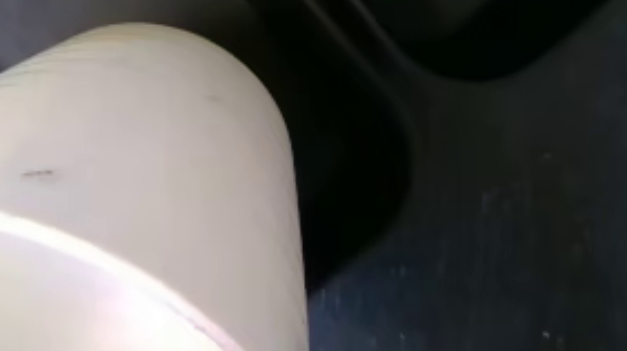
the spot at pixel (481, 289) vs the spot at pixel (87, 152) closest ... the spot at pixel (87, 152)
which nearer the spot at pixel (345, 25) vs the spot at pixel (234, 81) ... the spot at pixel (234, 81)
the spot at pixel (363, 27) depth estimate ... 17.7 cm
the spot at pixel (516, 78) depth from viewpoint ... 18.4 cm
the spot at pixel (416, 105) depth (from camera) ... 18.2 cm
